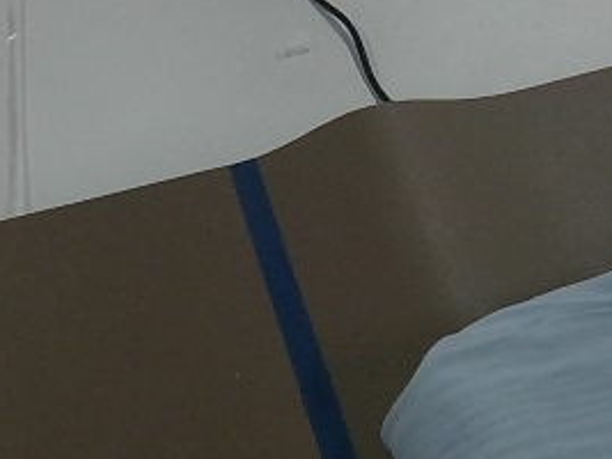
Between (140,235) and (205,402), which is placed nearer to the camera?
(205,402)

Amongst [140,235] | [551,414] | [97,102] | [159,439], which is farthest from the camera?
[97,102]

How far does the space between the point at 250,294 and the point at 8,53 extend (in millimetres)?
285

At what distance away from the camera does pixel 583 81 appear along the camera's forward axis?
395mm

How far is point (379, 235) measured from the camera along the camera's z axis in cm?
35.7

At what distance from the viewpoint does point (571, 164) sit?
374mm

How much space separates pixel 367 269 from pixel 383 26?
24.9 cm

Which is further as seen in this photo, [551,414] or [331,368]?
[331,368]

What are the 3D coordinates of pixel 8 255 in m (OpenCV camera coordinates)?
(-0.101, 0.009, 0.363)

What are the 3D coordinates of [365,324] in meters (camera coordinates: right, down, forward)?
(0.019, 0.030, 0.339)

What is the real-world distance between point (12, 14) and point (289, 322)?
1.068ft

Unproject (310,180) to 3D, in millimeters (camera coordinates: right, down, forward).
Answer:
(2, -17, 372)

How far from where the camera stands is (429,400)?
28.1 centimetres

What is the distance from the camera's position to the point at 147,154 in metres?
0.523

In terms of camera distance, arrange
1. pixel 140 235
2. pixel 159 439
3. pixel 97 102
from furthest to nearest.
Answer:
pixel 97 102
pixel 140 235
pixel 159 439

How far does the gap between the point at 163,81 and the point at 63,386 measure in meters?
0.253

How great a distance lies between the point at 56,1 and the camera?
1.945 ft

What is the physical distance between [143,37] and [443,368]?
0.342m

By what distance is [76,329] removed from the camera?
34.5 centimetres

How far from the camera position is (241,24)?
57.5cm

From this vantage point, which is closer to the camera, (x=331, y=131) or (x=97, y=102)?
(x=331, y=131)

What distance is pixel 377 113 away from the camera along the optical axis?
38.0cm

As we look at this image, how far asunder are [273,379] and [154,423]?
0.128 ft
